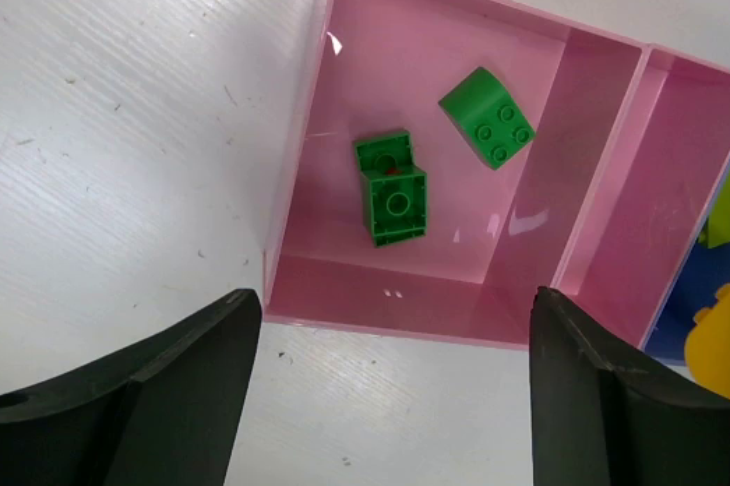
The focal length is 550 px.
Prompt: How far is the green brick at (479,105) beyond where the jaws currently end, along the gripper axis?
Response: 16.6cm.

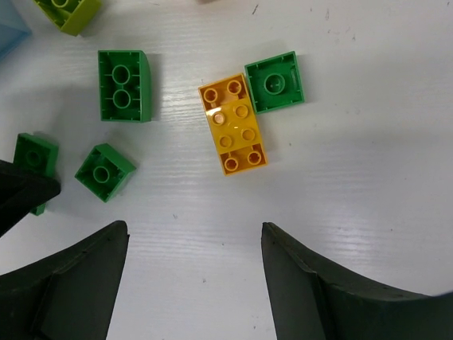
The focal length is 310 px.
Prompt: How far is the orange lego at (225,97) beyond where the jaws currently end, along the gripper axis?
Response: 10.0cm.

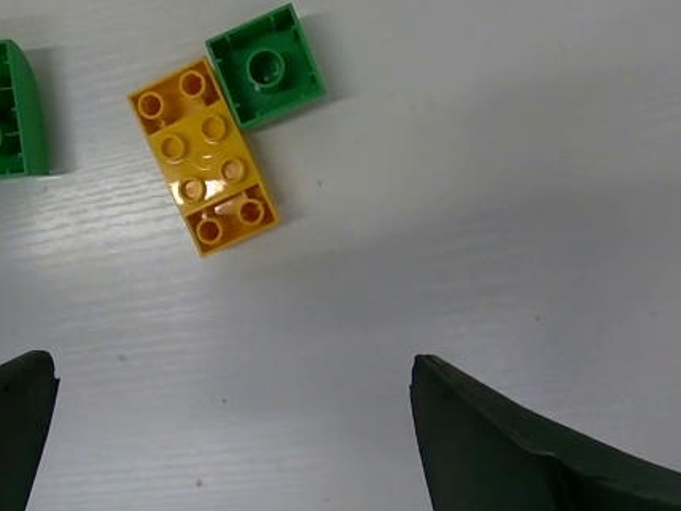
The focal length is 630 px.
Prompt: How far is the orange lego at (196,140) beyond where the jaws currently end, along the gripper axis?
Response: 9.9cm.

